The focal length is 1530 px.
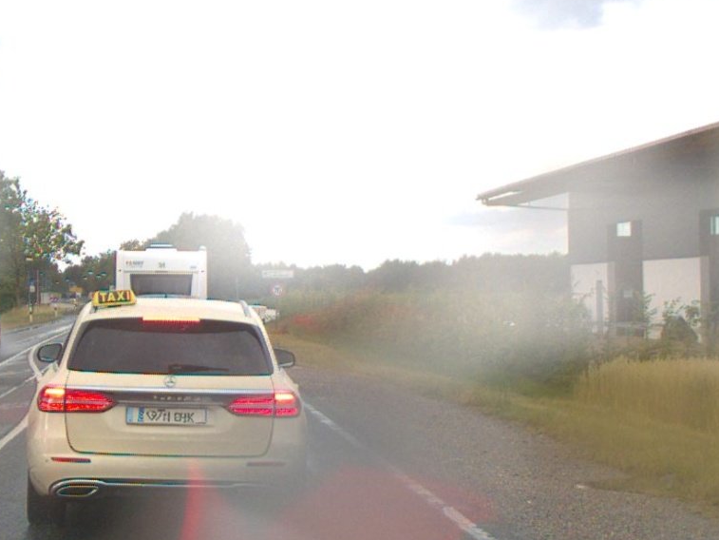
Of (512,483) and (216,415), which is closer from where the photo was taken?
(216,415)

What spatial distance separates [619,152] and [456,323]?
25238 mm

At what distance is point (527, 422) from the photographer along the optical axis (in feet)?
68.4

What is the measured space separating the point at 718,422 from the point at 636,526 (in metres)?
10.1

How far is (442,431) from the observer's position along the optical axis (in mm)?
18855

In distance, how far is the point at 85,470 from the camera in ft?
29.5

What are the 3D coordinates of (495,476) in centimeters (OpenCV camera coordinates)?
(122, 179, 1416)

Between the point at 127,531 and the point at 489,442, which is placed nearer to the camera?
the point at 127,531

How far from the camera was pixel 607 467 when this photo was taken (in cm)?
1635

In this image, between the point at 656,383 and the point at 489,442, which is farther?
the point at 656,383

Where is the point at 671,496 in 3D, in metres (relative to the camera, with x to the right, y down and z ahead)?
(2.61, 1.82, 13.29)

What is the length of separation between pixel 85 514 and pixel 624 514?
4807 millimetres

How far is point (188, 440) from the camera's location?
9.09 meters

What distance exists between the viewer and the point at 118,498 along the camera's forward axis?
8938mm

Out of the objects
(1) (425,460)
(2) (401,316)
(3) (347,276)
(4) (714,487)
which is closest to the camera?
(4) (714,487)

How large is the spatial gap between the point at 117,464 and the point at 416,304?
38434 millimetres

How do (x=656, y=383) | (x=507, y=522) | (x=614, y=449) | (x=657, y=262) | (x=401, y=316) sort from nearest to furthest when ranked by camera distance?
(x=507, y=522), (x=614, y=449), (x=656, y=383), (x=401, y=316), (x=657, y=262)

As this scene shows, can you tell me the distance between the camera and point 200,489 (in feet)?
29.3

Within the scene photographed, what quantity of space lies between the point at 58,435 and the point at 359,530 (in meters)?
2.16

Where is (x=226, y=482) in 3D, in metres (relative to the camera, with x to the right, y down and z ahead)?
(-0.79, 1.20, 9.05)

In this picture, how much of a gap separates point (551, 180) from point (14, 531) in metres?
69.5

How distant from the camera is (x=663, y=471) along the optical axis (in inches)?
634

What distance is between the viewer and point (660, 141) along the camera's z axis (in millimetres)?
59408
